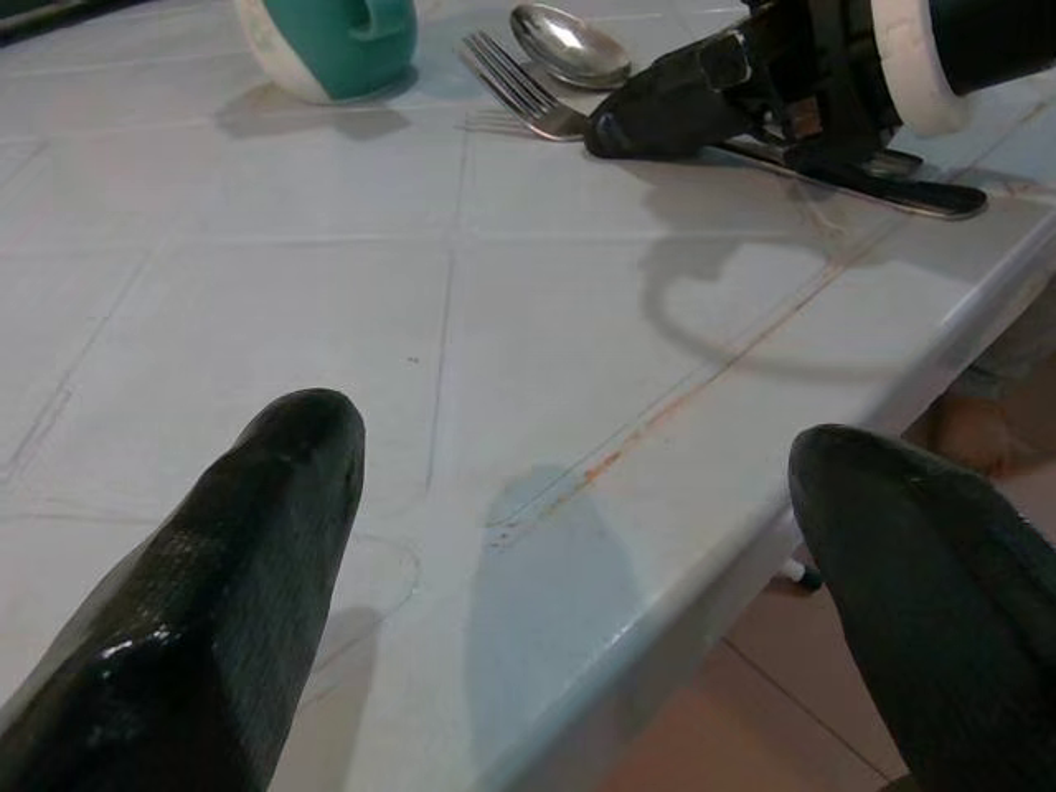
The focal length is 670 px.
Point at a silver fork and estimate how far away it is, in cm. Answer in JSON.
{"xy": [525, 98], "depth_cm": 28.1}
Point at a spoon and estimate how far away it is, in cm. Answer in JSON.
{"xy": [566, 45], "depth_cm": 28.8}
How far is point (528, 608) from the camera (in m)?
0.124
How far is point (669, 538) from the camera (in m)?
0.131
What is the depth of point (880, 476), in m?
0.080
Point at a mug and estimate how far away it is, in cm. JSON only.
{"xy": [327, 50], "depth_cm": 28.6}
